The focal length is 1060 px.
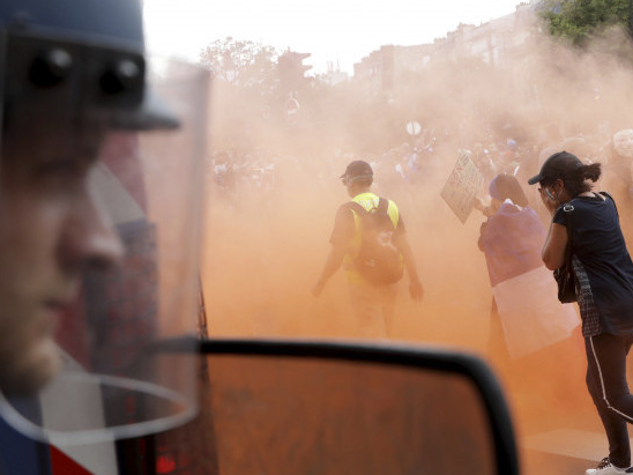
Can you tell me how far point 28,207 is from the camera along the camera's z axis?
2.52 feet

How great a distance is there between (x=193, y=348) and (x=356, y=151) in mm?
20045

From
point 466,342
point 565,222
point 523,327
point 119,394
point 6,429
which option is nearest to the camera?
point 119,394

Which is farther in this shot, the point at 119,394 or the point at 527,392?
the point at 527,392

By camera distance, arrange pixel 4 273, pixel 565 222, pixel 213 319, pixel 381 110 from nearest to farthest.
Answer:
1. pixel 4 273
2. pixel 565 222
3. pixel 213 319
4. pixel 381 110

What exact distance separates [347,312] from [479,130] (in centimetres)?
832

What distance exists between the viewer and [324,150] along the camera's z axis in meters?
18.0

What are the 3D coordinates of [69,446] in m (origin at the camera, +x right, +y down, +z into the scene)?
(-0.30, 0.25, 1.28)

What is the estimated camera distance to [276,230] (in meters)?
16.8

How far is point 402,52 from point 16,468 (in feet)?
63.1

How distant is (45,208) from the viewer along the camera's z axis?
78 centimetres

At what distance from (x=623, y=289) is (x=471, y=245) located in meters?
7.98

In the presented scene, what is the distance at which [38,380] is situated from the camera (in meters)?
0.80

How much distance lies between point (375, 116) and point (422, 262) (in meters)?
8.22

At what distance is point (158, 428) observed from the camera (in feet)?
2.98

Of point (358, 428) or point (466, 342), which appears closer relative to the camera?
point (358, 428)

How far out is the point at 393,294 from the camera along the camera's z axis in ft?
25.3

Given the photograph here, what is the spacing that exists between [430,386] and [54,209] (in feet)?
0.99

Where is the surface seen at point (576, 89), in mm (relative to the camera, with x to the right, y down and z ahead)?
(3863, -2197, 15497)

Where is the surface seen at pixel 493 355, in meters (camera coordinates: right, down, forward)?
(1.32, 0.88, 7.77)

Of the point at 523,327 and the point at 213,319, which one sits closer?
the point at 523,327

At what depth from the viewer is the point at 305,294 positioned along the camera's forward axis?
12.6 metres

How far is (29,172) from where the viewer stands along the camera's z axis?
2.53ft
